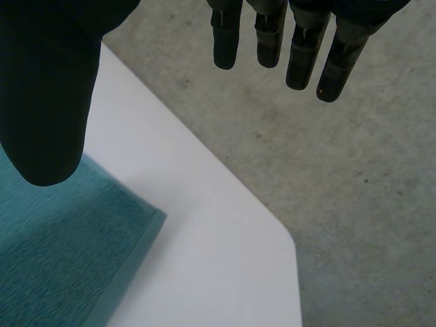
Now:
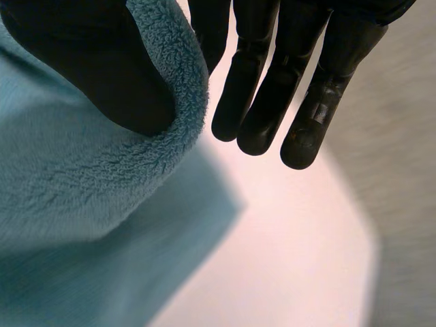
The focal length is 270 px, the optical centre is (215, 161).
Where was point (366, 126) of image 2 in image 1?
[250, 139]
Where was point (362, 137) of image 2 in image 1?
[250, 149]
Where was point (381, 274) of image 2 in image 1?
[302, 269]
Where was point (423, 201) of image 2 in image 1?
[313, 193]
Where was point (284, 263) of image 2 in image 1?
[201, 299]
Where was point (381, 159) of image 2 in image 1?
[270, 165]
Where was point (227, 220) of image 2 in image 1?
[121, 276]
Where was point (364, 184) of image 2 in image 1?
[264, 192]
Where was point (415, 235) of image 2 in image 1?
[316, 224]
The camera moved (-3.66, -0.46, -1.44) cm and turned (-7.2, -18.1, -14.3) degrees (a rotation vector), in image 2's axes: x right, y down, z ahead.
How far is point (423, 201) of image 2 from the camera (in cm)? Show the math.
Same point in image 1: (313, 193)
Lens distortion: small
Corrected for the turn = (313, 193) rotated by (7.2, 18.1, 14.3) degrees = (414, 201)
Shift in x = 414 - 423 = -9 px, too small to triangulate
Estimated depth: about 54.3 cm
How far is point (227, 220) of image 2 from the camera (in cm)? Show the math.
Same point in image 1: (121, 276)
Lens distortion: small
Corrected for the turn = (121, 276) rotated by (7.2, 18.1, 14.3) degrees = (192, 218)
Shift in x = 192 - 227 = -35 px
Pixels from centre = 192 - 215 = -23 px
Depth = (focal length * move right - pixels from centre * move ahead) / shift = (270 * (-3.66) - (-23) * (-1.44)) / (-35) = (-988.2 - 33.12) / (-35) = -1021.32 / (-35) = 29.2 cm
